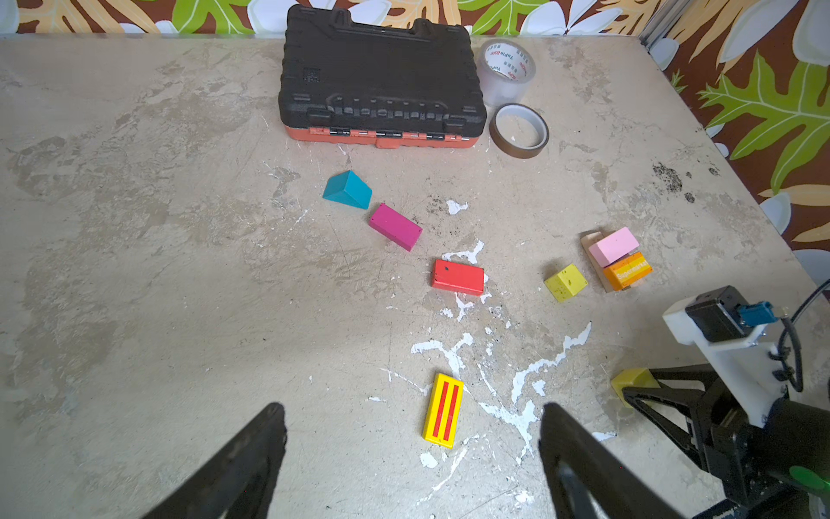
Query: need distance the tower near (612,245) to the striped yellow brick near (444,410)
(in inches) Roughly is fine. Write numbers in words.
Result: Eleven inches
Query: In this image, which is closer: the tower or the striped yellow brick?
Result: The striped yellow brick
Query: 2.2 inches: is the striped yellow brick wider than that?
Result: No
